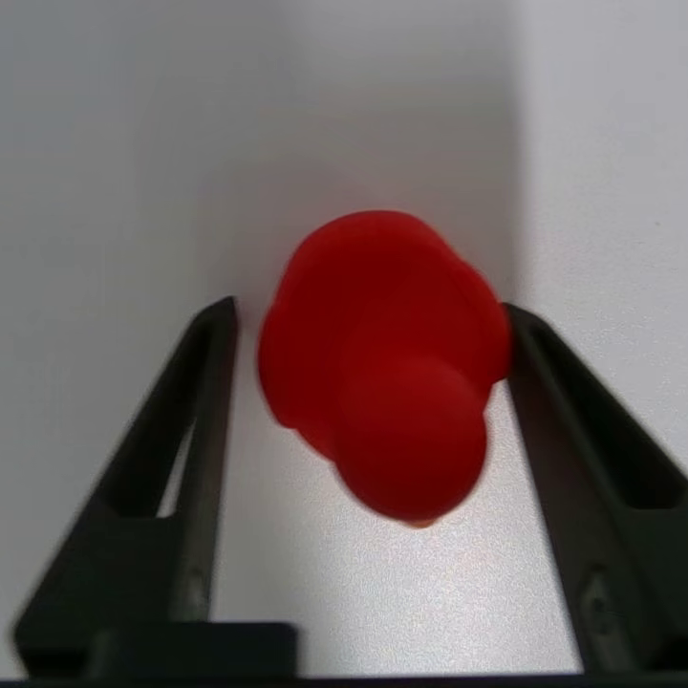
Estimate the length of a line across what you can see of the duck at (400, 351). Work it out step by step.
True span: about 4.3 cm
Edges: (309, 445), (478, 272)
Span in pixels = sqrt((478 - 309)^2 + (445 - 272)^2) = 242 px
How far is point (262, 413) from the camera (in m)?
0.137
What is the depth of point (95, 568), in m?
0.075
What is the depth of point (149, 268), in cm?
12.7
